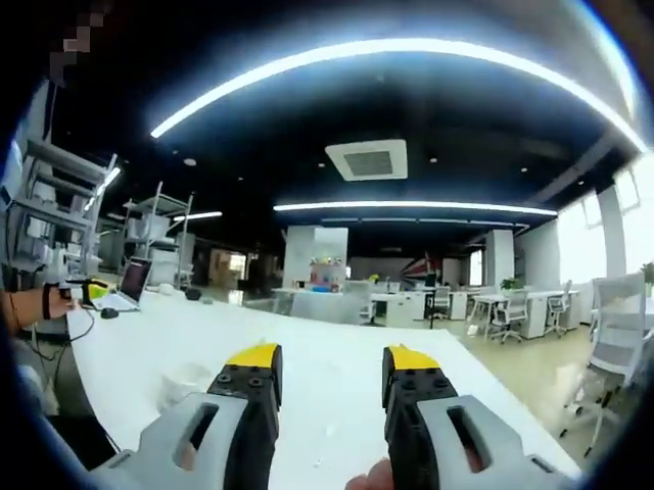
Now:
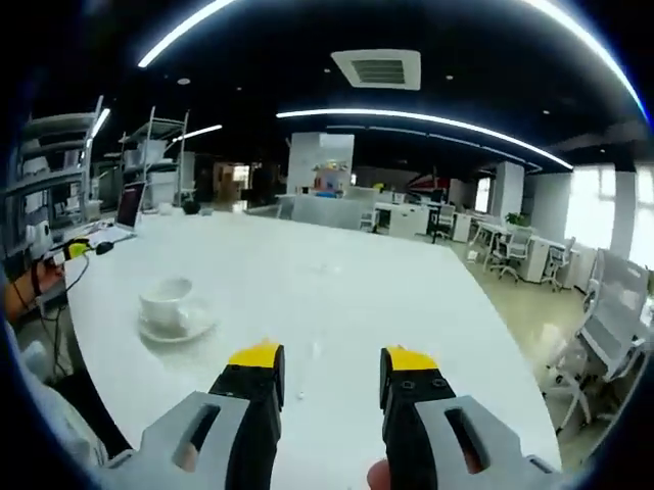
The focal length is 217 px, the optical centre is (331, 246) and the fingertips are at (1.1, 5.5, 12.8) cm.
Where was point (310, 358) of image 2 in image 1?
[322, 436]
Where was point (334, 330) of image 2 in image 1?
[342, 412]
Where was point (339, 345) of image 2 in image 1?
[348, 424]
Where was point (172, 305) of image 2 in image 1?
[183, 387]
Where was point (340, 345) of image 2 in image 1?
[348, 424]
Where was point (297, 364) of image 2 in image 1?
[312, 440]
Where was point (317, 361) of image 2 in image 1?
[329, 438]
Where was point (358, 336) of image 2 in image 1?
[362, 413]
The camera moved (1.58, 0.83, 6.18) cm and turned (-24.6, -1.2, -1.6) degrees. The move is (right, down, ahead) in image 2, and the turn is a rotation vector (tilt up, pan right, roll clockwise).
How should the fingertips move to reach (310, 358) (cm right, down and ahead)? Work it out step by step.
In image 1: (322, 436)
Lens distortion: too large to triangulate
Depth: about 27.6 cm
Right of the camera: about -3.1 cm
Down from the camera: about 15.9 cm
Offset = (right, down, depth) - fingertips = (-3.1, 15.9, 27.6) - (1.1, 5.5, 12.8) = (-4.2, 10.4, 14.8) cm
Would closing now pinch that exact spot? no
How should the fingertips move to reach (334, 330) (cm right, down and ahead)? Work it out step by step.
In image 1: (342, 412)
Lens distortion: too large to triangulate
Depth: about 34.9 cm
Right of the camera: about 0.5 cm
Down from the camera: about 14.2 cm
Offset = (right, down, depth) - fingertips = (0.5, 14.2, 34.9) - (1.1, 5.5, 12.8) = (-0.6, 8.7, 22.1) cm
Would closing now pinch that exact spot? no
